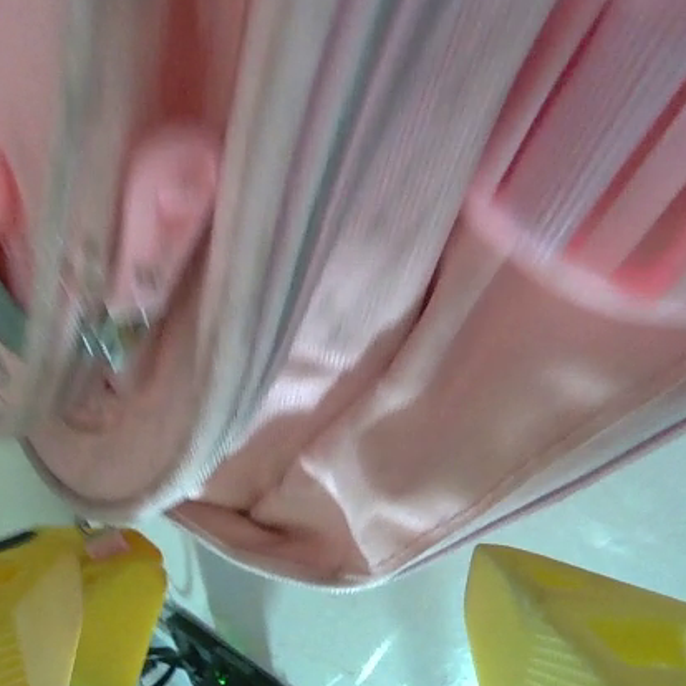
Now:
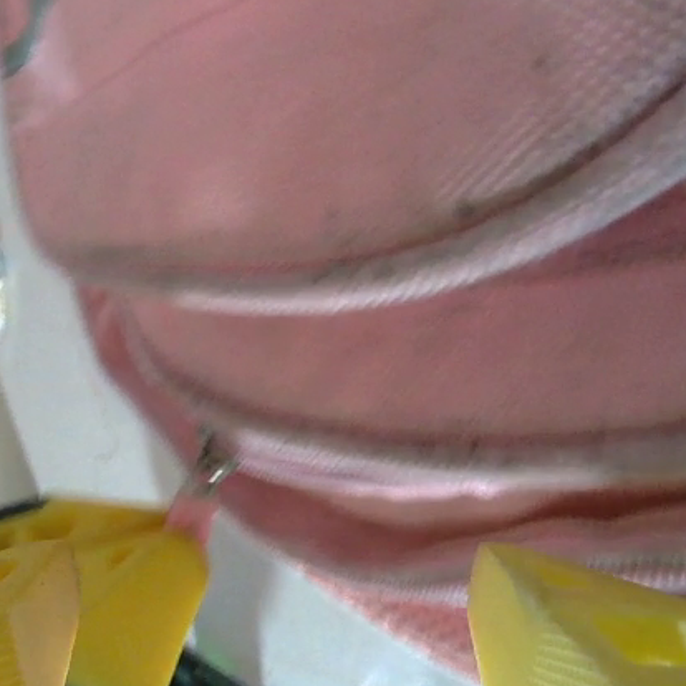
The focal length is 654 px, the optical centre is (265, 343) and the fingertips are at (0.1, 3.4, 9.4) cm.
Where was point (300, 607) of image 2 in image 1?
[297, 600]
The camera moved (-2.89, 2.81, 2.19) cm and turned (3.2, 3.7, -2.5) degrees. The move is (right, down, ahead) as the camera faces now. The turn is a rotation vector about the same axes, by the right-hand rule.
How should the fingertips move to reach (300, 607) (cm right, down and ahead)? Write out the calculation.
In image 1: (297, 600)
Lens distortion: small
Without the rotation = (297, 600) rotated by (-3.2, -3.7, 2.5) degrees = (243, 643)
Shift in x = 243 − 300 = -57 px
Pixels from centre = 243 − 265 = -22 px
Depth = (focal length × move right − pixels from centre × move ahead) ÷ shift = (654 × (-2.89) − (-22) × 2.19) ÷ (-57) = (-1890.06 − (-48.18)) ÷ (-57) = -1841.88 ÷ (-57) = 32.3 cm
Right of the camera = (x − centre x) × depth ÷ focal length = (300 − 265) × 32.3 ÷ 654 = 1.7 cm
Down from the camera = (y − centre y) × depth ÷ focal length = (607 − 343) × 32.3 ÷ 654 = 13.0 cm
From the fingertips = (right, down, depth) − fingertips = (1.7, 13.0, 32.3) − (0.1, 3.4, 9.4) = (1.6, 9.6, 22.9) cm
Between the fingers? no
